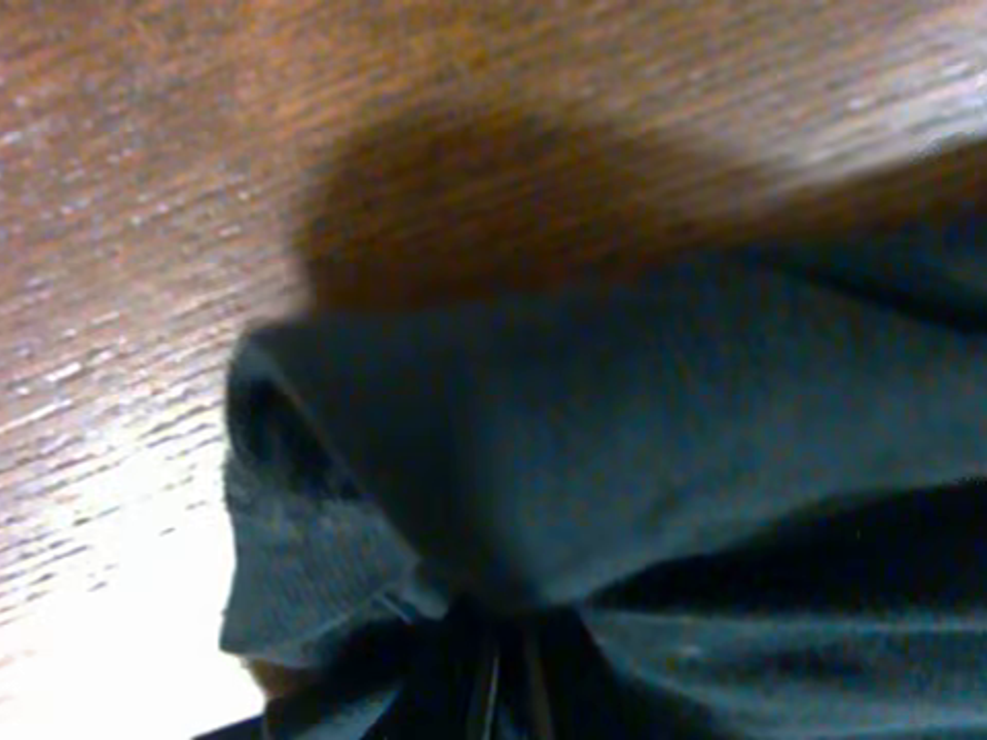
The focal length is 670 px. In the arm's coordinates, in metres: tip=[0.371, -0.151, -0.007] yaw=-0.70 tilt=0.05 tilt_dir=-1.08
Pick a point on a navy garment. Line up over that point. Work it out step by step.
Navy garment: pixel (794, 459)
Going straight down, the gripper lands at: (508, 580)
Error right in the picture ≈ 0.040 m
Error up in the picture ≈ 0.019 m
Picture right, in the arm's axes = (cos(yaw), sin(yaw)) = (cos(-0.70), sin(-0.70)) = (0.765, -0.644)
Picture up, in the arm's axes = (-sin(yaw), cos(yaw)) = (0.644, 0.765)
Move = error right · picture right + error up · picture up = 0.040 · (0.765, -0.644) + 0.019 · (0.644, 0.765) = (0.043, -0.011) m
Goal = tip + move = (0.371, -0.151) + (0.043, -0.011) = (0.414, -0.162) m
Length of the move = √(0.043² + (-0.011)²) = 0.044 m
Lined up before moving (within 0.02 m)? 0.044 ≥ 0.02, so no
